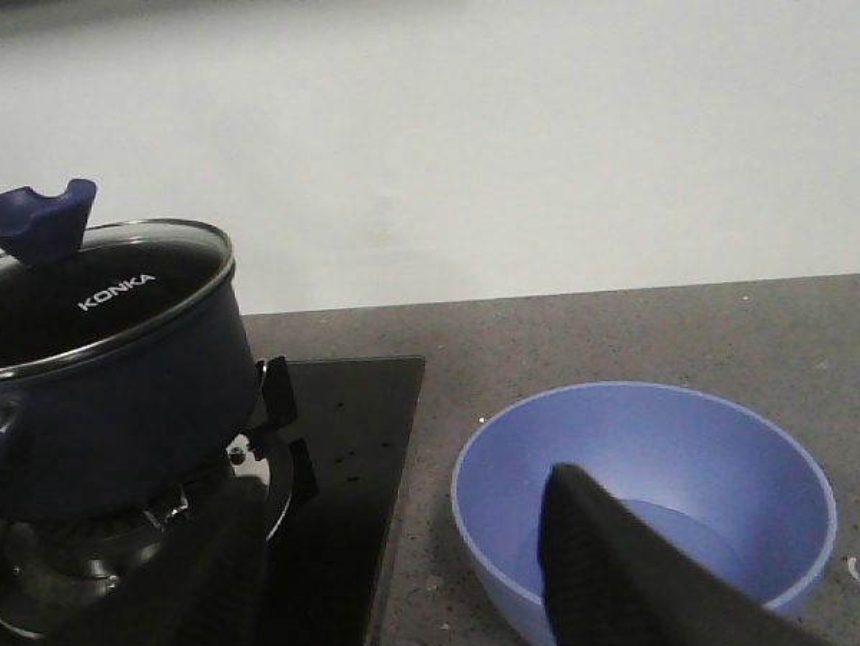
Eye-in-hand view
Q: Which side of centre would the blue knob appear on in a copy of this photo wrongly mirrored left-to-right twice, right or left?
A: left
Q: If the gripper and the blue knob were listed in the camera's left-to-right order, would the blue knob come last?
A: no
